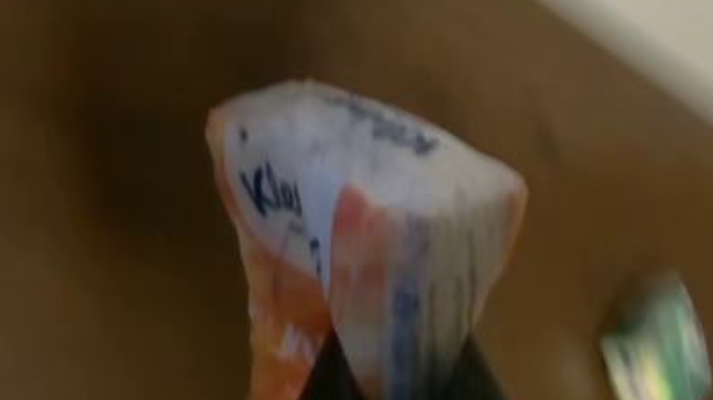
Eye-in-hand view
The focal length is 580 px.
Which of the two, pixel (92, 90) or pixel (451, 6), is further from the camera? That would be pixel (451, 6).
How far are pixel (264, 212) and pixel (618, 208) from each other (m)? A rough figure will do. Roughly 0.33 m.
At what distance from the camera does pixel (618, 208) appear (m)? A rough figure will do. Its depth is about 0.37 m.
In terms of distance from the camera, by what margin does pixel (478, 119) exceed pixel (264, 212) (m)? A rough figure will do. Pixel (478, 119) sits 0.18 m further back.
Can you tell if pixel (516, 243) is more than 0.1 m away from the camera? True or false? True
Report the depth value at pixel (101, 234). Give it in m. A rough figure will do. 0.18 m, roughly.
